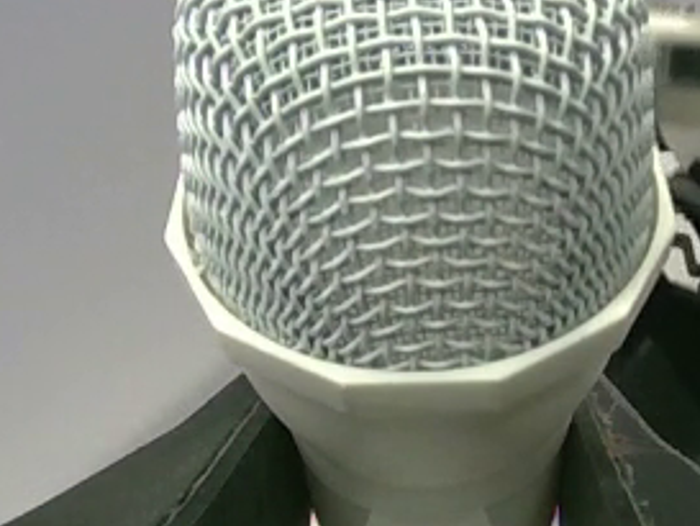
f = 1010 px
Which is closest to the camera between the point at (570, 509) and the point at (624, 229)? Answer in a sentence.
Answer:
Out of the point at (570, 509) and the point at (624, 229), closest to the camera is the point at (624, 229).
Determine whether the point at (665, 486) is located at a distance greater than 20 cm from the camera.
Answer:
no
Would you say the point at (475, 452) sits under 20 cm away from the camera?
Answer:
yes
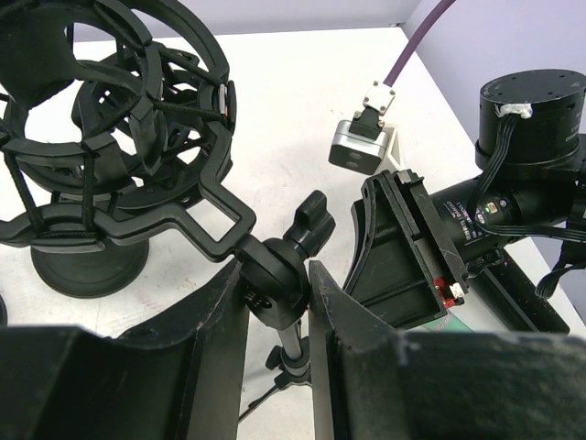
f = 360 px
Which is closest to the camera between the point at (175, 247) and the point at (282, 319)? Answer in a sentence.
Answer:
Out of the point at (175, 247) and the point at (282, 319), closest to the camera is the point at (282, 319).
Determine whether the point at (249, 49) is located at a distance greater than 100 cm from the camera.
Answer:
no
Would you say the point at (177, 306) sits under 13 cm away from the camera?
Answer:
yes
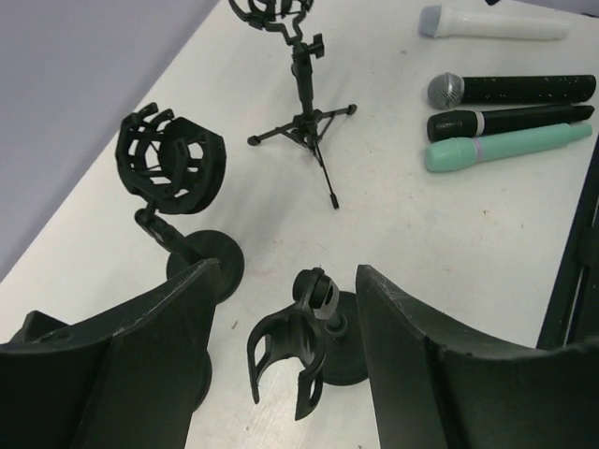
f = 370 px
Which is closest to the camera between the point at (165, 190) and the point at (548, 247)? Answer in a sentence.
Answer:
Out of the point at (165, 190) and the point at (548, 247), closest to the camera is the point at (165, 190).
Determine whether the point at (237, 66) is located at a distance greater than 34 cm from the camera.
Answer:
yes
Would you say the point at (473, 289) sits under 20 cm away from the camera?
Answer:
no
